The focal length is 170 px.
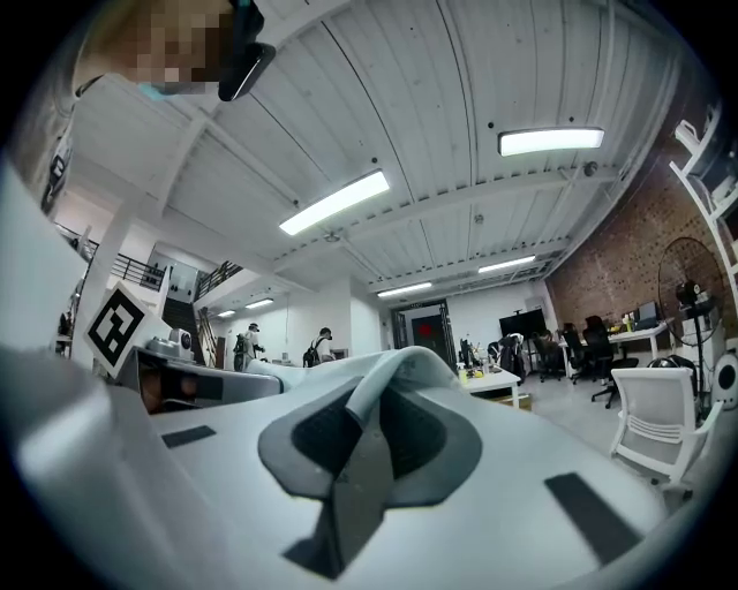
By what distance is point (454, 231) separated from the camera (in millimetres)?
2675

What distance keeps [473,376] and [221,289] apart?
612.3 centimetres

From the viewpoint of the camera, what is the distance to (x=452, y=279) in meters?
4.389

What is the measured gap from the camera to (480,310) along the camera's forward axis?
178.47 inches

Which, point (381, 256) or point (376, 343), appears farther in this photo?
point (376, 343)

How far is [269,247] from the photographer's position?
8.870 ft

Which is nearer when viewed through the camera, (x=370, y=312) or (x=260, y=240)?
(x=260, y=240)

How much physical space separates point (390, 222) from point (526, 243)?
3.233m

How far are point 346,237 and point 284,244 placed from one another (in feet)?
3.793

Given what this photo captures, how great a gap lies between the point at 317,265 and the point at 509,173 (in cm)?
350.8

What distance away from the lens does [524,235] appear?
9.001ft

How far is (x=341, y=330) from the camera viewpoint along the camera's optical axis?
3.594 metres

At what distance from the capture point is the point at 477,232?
8.849 ft

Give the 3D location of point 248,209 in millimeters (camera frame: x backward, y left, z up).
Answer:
(-1881, 1637, 1119)

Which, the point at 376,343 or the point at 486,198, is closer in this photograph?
the point at 486,198

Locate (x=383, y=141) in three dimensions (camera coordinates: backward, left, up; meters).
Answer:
(-1.332, -0.097, 1.439)

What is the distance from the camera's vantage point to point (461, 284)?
4.361 meters

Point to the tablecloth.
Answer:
(398,368)
